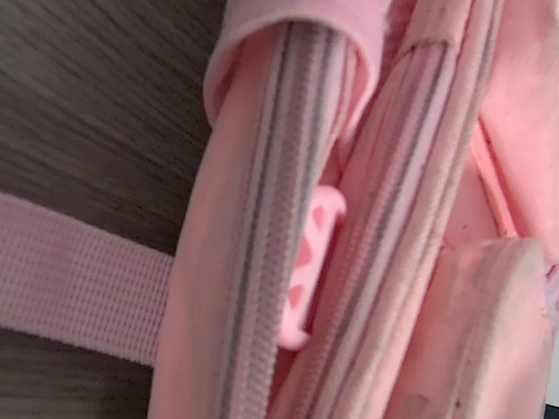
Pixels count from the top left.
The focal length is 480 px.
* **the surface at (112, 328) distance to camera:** 116mm
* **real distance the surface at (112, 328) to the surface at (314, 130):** 72mm
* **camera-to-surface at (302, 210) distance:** 81mm
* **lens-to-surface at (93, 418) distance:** 115mm
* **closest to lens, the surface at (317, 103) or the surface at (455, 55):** The surface at (317, 103)
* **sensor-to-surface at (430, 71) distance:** 102mm
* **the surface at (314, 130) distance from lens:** 81mm
